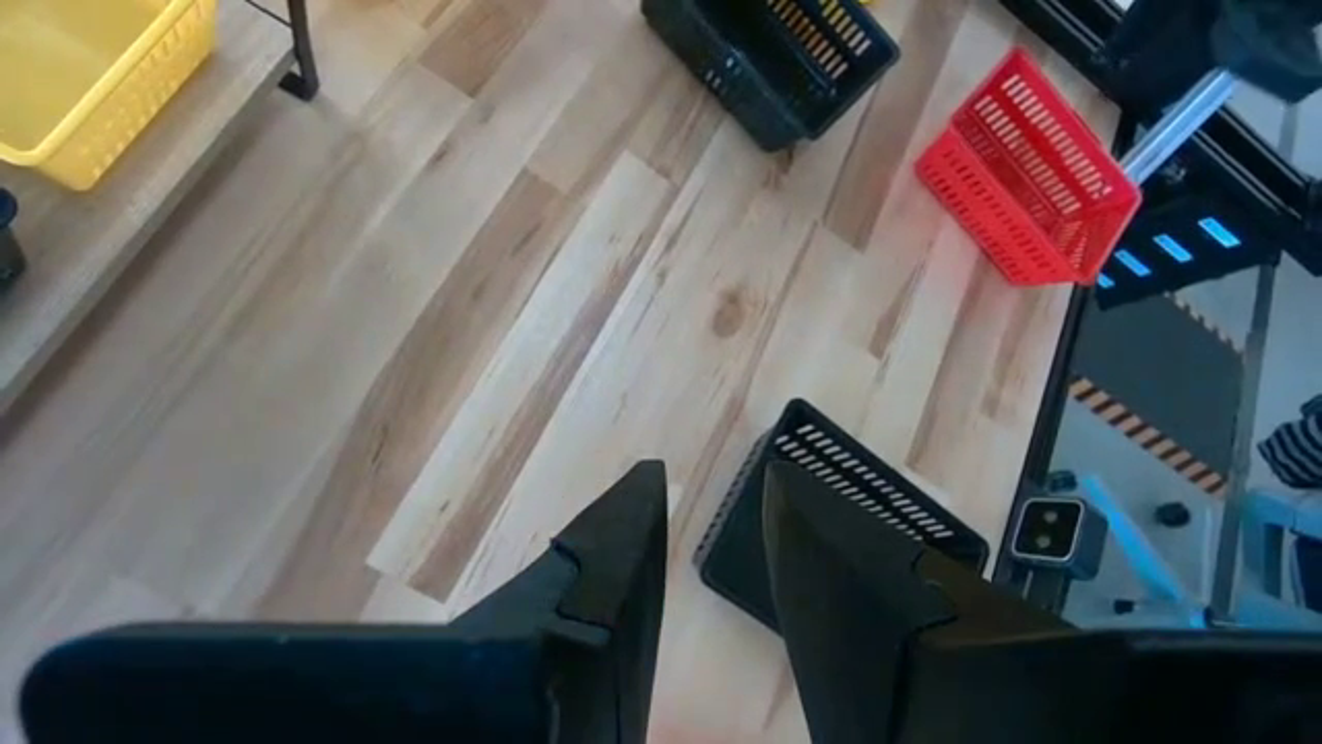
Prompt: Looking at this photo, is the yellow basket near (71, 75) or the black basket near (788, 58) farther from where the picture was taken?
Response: I'd go with the black basket.

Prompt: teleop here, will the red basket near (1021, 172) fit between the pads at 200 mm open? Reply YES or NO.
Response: YES

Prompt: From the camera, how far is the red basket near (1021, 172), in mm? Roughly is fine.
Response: Maybe 540 mm.

